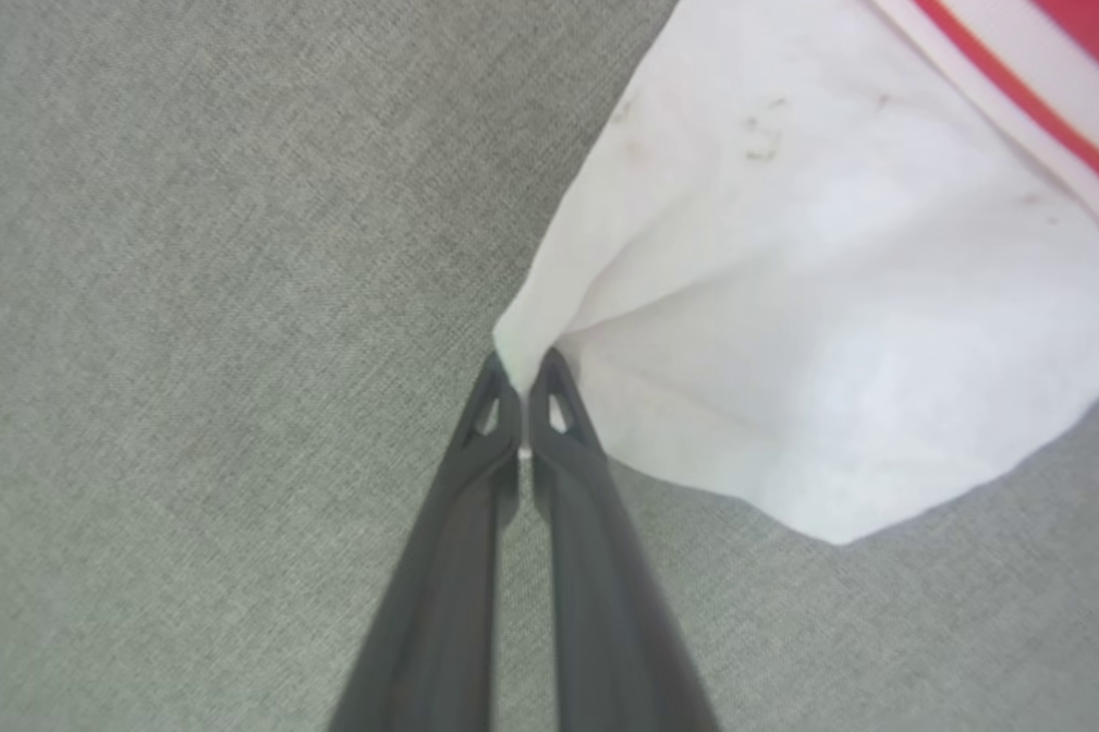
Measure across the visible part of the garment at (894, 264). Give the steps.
Actual size ≈ 12.8 cm
Opposite edges: (747, 499), (1050, 18)
Size in the image = sqrt((1050 - 747)^2 + (499 - 18)^2) = 568 px
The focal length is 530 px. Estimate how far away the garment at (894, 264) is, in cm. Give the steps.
Distance from the camera = focal length * actual size / size in the image = 530 * 12.8 / 568 = 11.9 cm
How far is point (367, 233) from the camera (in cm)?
12.8
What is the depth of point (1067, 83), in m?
0.112
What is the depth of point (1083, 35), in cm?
11.0
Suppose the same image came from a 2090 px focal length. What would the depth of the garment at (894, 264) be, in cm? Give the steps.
Distance from the camera = focal length * actual size / size in the image = 2090 * 12.8 / 568 = 47.1 cm
